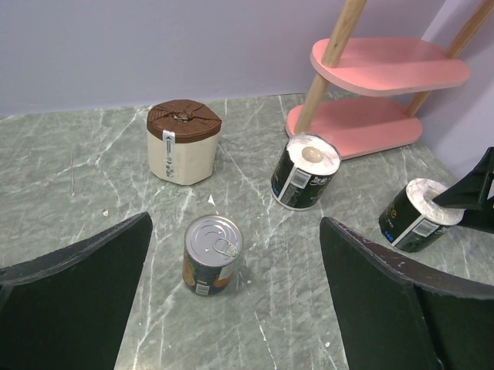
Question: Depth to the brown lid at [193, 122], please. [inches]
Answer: 19.6 in.

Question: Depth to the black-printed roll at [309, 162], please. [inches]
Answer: 20.0 in.

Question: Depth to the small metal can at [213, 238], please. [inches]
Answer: 15.0 in.

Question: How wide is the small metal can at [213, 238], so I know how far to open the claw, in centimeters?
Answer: 6.8 cm.

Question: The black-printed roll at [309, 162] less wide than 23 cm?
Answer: Yes.

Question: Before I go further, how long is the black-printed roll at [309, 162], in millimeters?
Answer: 138 mm.

